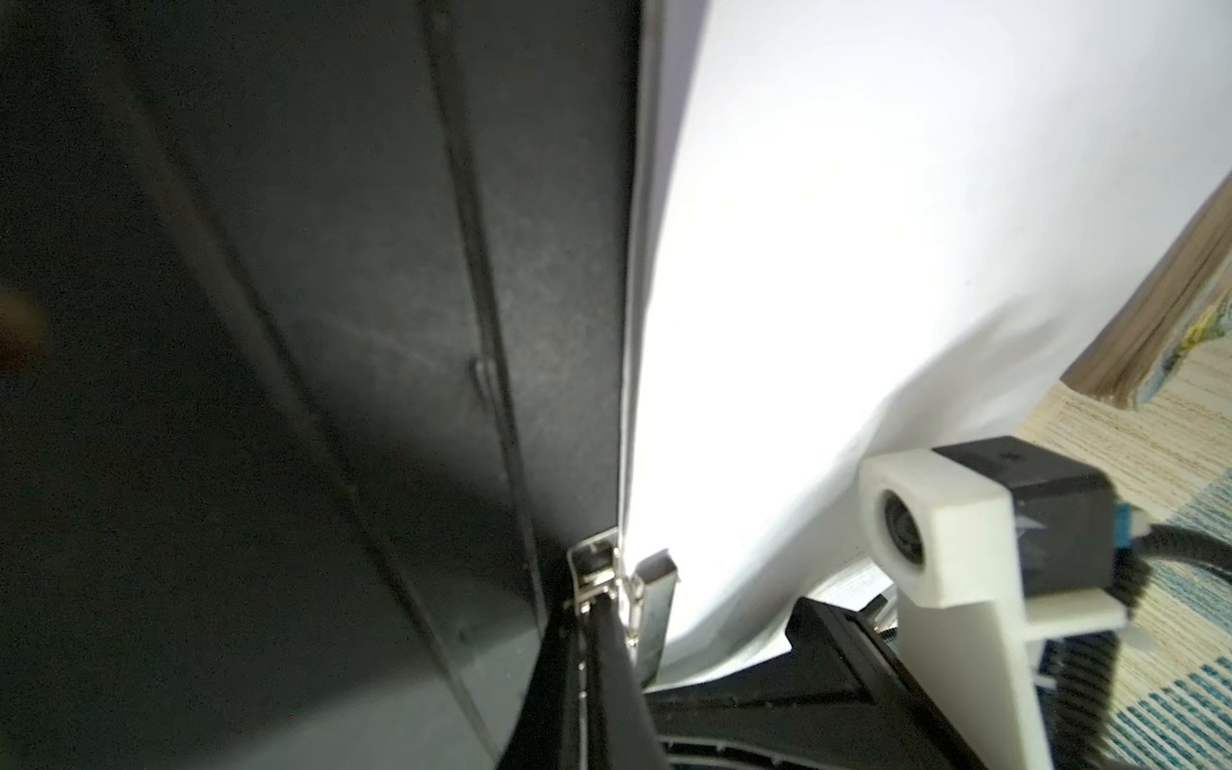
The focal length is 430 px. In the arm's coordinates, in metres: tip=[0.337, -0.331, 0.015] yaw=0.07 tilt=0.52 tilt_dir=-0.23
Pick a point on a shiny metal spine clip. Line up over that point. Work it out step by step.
Shiny metal spine clip: at (594, 566)
Spot straight below the gripper: (584, 602)
Error right in the picture: about 0.003 m
Error up in the picture: about 0.010 m
Picture right, in the arm's axes = (cos(yaw), sin(yaw)) = (cos(0.07), sin(0.07)) = (0.998, 0.070)
Picture up, in the arm's axes = (-sin(yaw), cos(yaw)) = (-0.070, 0.998)
Move = error right * picture right + error up * picture up = 0.003 * (0.998, 0.070) + 0.010 * (-0.070, 0.998) = (0.002, 0.010) m
New position = tip + move = (0.337, -0.331) + (0.002, 0.010) = (0.339, -0.321) m
Distance to move = sqrt(0.002^2 + 0.010^2) = 0.010 m
Lined up before moving (within 0.02 m)? 0.010 < 0.02, so yes
